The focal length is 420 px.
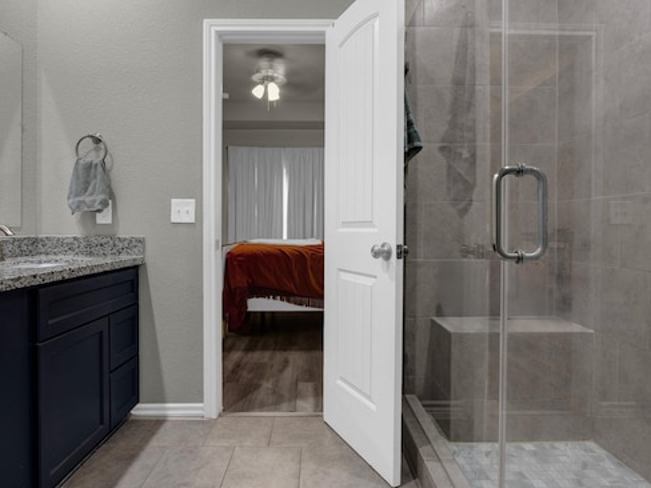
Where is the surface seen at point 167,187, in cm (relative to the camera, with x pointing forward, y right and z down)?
(217, -83, -30)

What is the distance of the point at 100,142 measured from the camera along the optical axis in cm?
214

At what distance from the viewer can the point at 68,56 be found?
7.00 feet

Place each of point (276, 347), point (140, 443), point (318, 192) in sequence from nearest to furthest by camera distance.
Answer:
point (140, 443) → point (276, 347) → point (318, 192)

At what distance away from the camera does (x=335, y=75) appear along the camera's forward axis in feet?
6.68

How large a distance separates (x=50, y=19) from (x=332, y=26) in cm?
148

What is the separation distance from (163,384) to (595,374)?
1935 mm

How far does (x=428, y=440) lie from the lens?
172 cm

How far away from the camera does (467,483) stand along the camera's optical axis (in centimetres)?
144

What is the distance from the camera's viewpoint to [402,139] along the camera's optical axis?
5.22ft

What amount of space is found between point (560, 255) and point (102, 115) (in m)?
2.19

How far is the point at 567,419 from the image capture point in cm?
134

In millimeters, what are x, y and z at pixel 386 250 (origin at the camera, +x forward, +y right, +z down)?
(1630, 234, 22)

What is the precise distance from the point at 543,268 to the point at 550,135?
401mm

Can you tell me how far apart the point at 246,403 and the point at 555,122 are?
2.04 meters

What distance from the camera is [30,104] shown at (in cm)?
211

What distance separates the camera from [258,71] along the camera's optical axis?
454 cm

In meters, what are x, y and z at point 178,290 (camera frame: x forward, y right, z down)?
(2.20, -0.78, 0.24)

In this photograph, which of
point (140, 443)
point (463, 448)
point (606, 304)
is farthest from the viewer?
point (140, 443)

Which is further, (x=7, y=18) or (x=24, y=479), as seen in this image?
(x=7, y=18)

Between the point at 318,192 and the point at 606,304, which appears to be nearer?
the point at 606,304

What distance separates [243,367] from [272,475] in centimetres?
134

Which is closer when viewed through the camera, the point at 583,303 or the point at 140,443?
the point at 583,303
